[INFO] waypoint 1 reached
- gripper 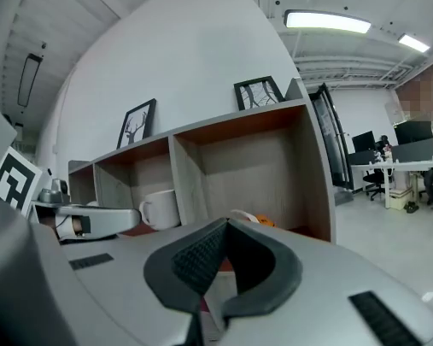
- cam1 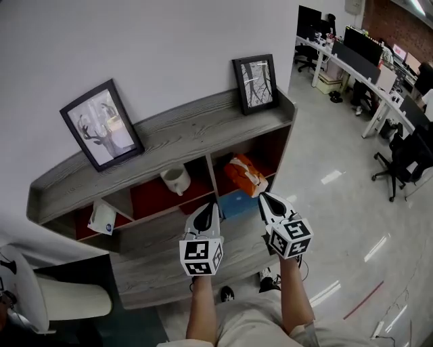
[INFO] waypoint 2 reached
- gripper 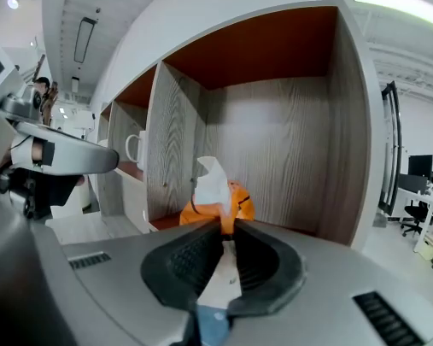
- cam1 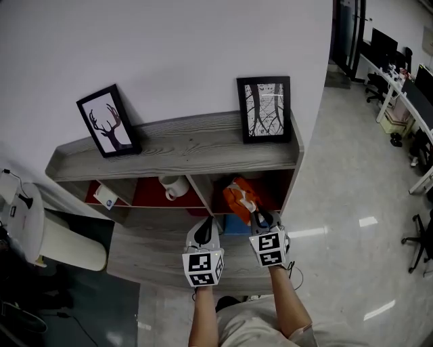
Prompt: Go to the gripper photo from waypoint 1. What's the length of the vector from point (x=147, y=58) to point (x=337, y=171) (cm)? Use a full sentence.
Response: Taking depth into account, point (x=147, y=58) and point (x=337, y=171) are 331.2 cm apart.

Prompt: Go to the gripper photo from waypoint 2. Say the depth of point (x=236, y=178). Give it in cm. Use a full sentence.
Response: Relative to the camera, point (x=236, y=178) sits at a depth of 24.7 cm.

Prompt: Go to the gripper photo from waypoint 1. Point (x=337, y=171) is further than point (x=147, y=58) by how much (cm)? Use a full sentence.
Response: The distance from the camera to point (x=337, y=171) minus the distance to point (x=147, y=58) comes out to 162.1 cm.

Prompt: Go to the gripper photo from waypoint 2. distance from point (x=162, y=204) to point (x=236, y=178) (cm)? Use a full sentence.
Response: The vector from point (x=162, y=204) to point (x=236, y=178) has a length of 14.0 cm.

